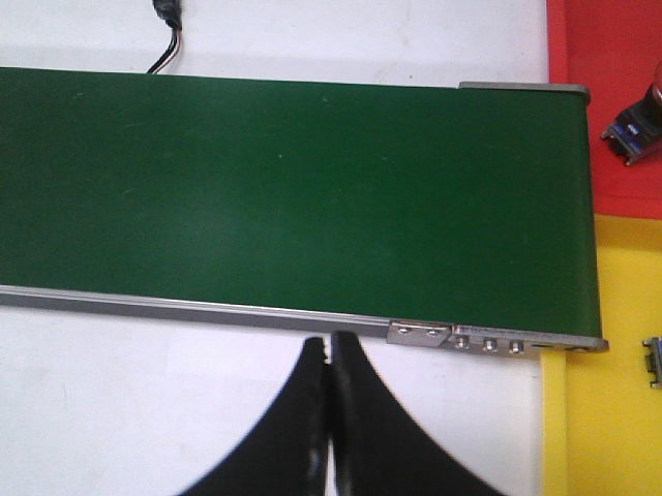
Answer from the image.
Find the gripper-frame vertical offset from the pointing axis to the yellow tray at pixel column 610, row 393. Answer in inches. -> Shift 5.2 in down.
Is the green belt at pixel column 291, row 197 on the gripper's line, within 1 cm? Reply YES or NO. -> NO.
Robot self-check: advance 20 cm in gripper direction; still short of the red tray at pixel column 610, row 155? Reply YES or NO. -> YES.
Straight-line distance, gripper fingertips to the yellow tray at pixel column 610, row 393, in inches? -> Approximately 10.8 in.
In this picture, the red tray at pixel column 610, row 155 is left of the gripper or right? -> That's right.
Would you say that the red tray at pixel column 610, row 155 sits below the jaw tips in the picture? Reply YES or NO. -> NO.
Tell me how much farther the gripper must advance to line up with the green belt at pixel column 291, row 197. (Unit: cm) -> Roughly 19.7 cm.
